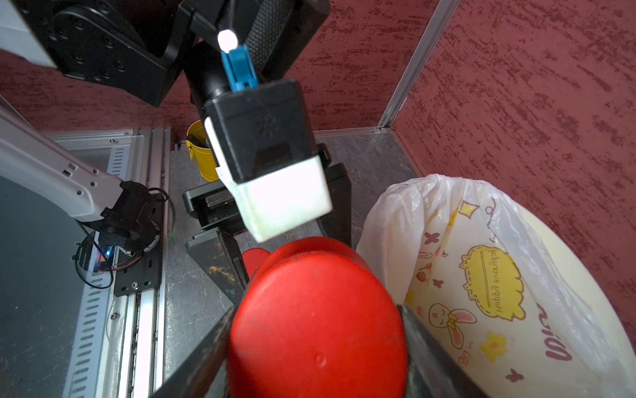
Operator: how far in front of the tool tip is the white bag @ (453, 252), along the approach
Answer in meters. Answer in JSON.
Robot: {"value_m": 0.189}
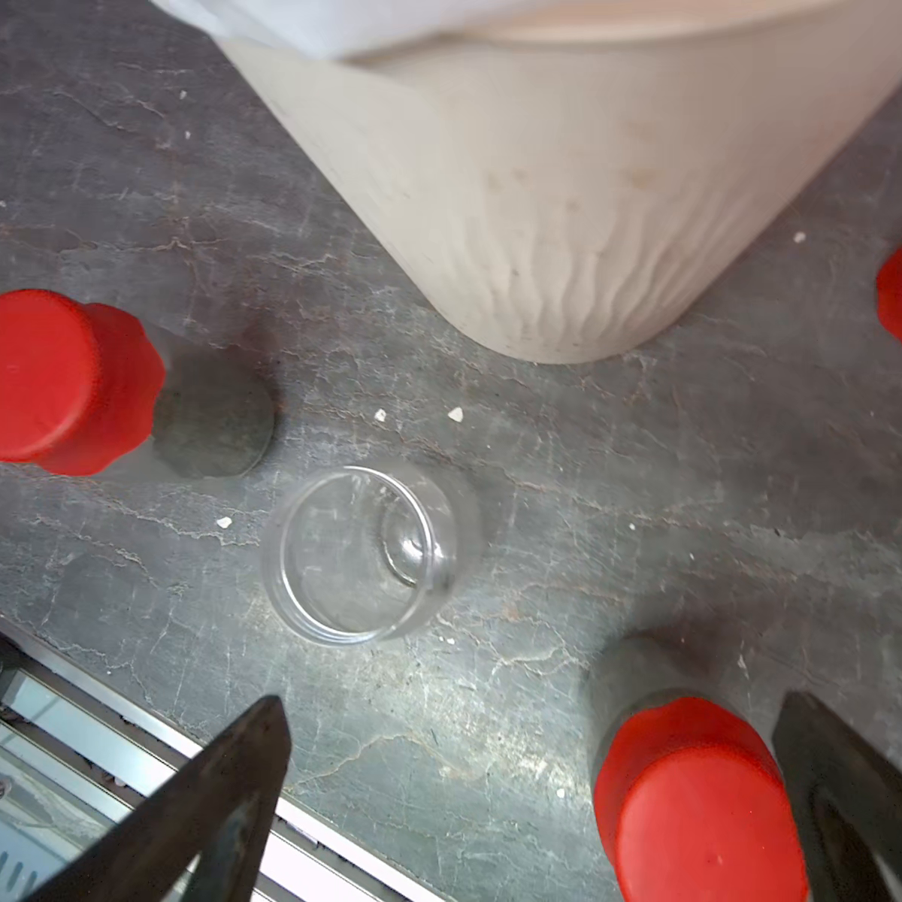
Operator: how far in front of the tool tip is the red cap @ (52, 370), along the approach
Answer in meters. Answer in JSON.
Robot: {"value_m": 0.121}
